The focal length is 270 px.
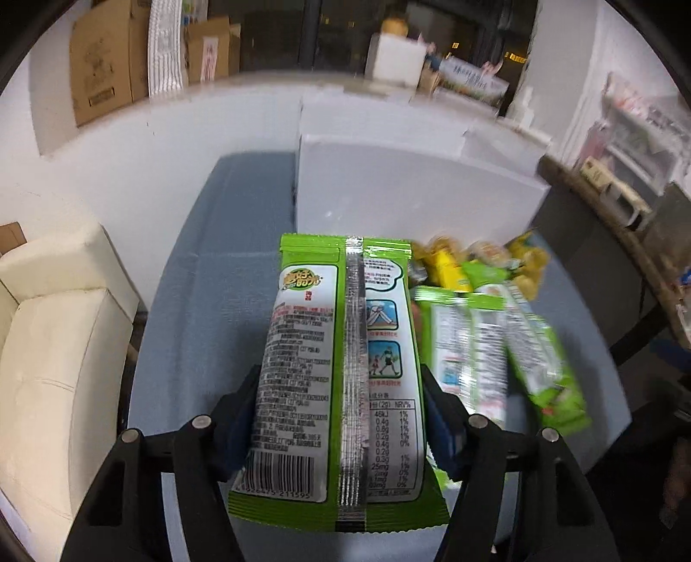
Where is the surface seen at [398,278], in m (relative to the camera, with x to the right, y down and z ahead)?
(0.029, -0.010, 0.129)

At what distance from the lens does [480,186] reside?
23.6 centimetres

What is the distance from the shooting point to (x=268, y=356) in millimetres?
99

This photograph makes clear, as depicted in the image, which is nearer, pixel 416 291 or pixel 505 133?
pixel 416 291

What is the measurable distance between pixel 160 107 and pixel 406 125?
1.554 ft

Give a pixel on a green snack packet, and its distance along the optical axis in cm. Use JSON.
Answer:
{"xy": [341, 368], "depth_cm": 9.6}

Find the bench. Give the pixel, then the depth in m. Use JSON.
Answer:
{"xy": [207, 311], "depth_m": 0.206}

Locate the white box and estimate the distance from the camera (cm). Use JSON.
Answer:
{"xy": [410, 190], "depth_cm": 23.8}

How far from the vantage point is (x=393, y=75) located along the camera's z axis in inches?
25.08

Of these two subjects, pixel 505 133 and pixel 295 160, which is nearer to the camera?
pixel 295 160

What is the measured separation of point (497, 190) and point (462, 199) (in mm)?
48

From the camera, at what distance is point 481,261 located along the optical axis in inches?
10.61

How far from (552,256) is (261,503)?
1.682 ft

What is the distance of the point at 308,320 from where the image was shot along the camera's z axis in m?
0.110

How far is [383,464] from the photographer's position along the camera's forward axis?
73mm

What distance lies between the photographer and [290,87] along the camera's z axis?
375 mm

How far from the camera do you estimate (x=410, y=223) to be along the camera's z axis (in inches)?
10.76

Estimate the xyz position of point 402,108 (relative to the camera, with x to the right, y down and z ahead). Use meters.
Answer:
(0.097, -0.299, 0.331)

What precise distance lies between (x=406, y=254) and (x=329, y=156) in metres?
0.123

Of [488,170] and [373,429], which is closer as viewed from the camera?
[373,429]
